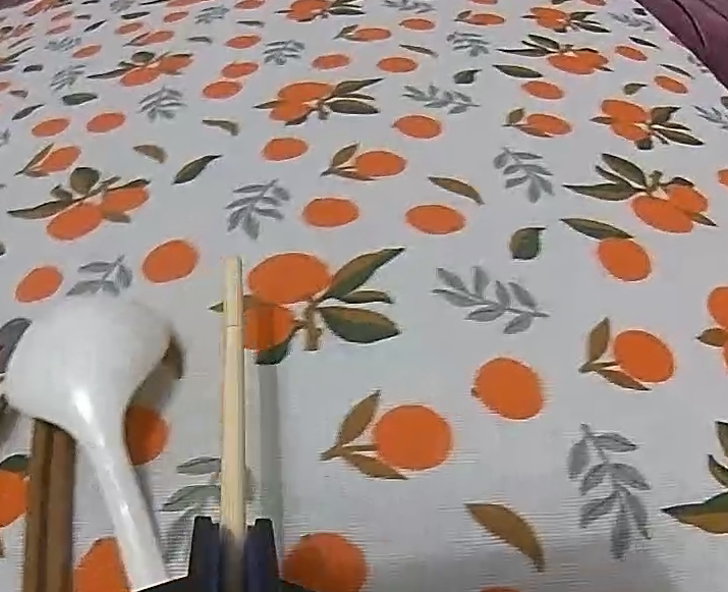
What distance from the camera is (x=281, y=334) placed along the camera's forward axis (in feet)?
0.64

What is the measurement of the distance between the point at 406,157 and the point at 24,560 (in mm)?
208

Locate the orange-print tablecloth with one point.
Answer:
[541,308]

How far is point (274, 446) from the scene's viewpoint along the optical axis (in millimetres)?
166

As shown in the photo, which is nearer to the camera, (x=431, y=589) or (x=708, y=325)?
(x=431, y=589)

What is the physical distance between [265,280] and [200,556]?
123 millimetres

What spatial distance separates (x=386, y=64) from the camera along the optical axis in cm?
32.9

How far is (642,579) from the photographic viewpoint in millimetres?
138

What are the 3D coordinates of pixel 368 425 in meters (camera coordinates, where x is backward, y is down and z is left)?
(-0.171, 0.035, -0.001)

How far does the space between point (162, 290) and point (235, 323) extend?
5.8 centimetres

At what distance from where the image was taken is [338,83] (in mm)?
314

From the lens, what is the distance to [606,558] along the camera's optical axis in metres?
0.14

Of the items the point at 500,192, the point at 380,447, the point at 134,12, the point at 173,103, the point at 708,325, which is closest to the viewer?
the point at 380,447

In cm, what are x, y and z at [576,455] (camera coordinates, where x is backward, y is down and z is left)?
(-16.3, 4.2, -6.0)

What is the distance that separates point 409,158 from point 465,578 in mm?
174

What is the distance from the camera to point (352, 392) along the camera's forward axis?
0.586 ft

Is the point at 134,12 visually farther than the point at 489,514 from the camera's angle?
Yes

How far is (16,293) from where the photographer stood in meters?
0.21
